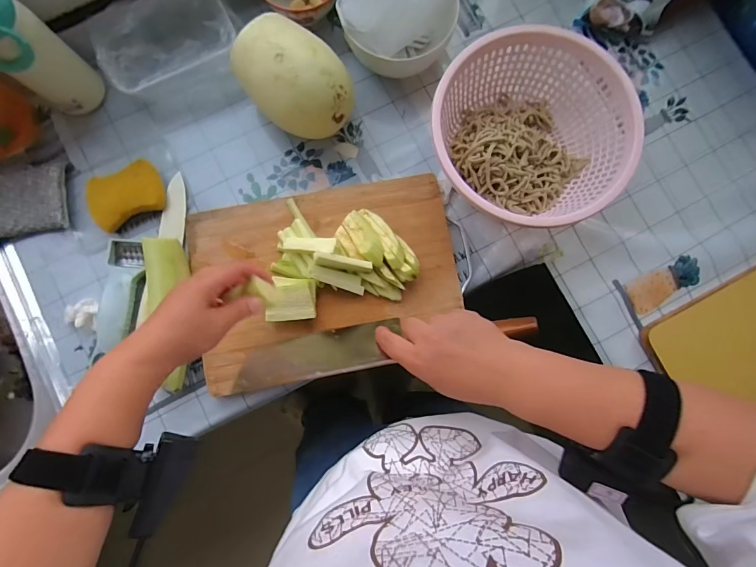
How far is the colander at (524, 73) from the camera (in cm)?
47.5
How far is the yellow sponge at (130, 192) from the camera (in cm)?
48.6
